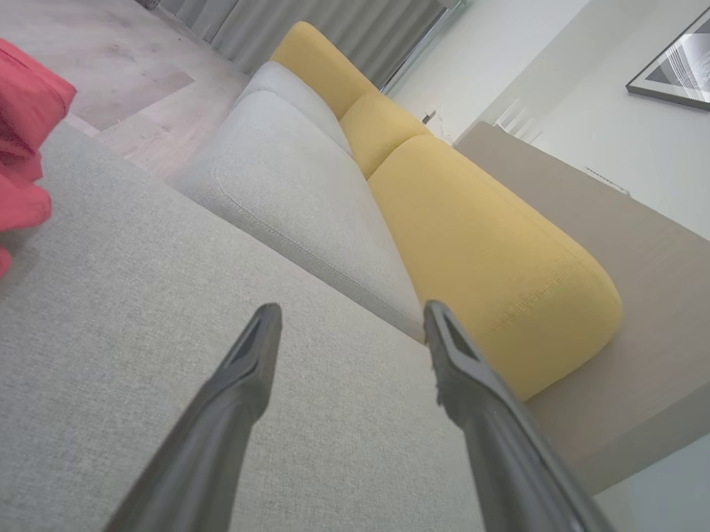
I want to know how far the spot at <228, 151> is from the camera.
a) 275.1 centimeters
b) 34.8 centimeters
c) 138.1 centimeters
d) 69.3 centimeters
d

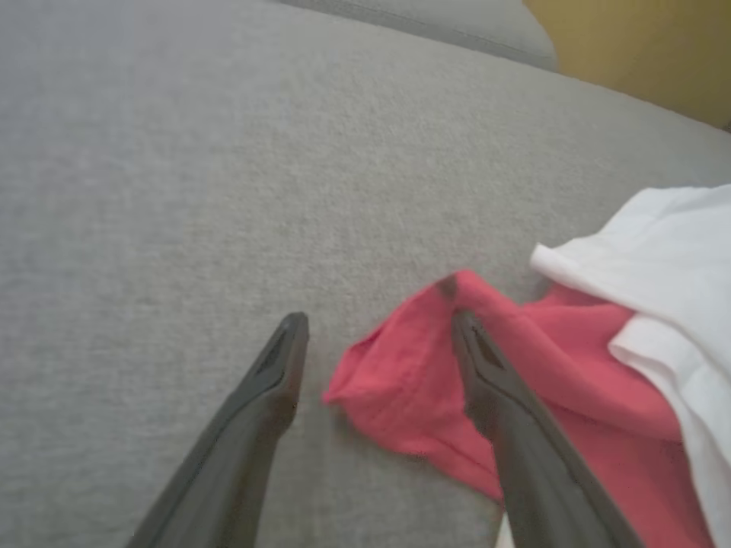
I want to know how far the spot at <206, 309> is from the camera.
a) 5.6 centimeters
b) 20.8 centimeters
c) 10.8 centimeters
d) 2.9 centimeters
c

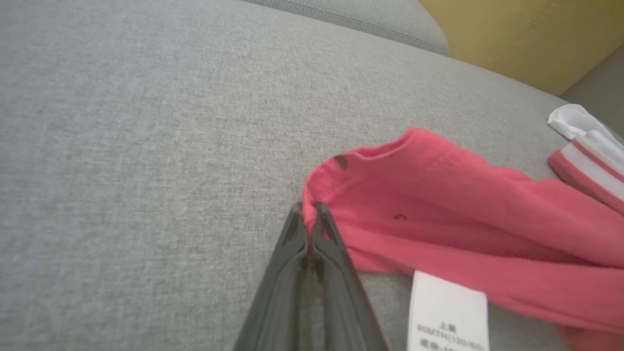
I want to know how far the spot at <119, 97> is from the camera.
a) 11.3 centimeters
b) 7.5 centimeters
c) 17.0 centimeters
a

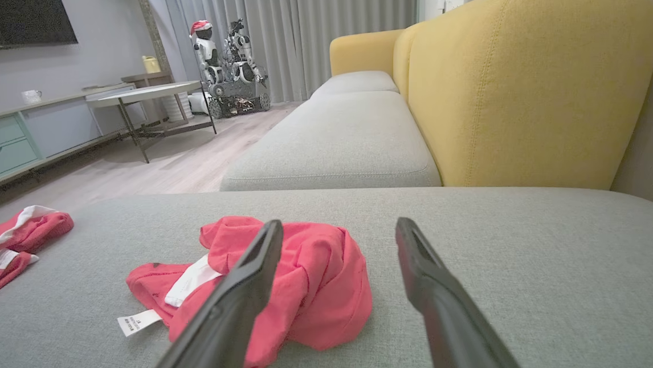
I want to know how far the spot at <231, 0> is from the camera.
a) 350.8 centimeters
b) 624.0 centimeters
a

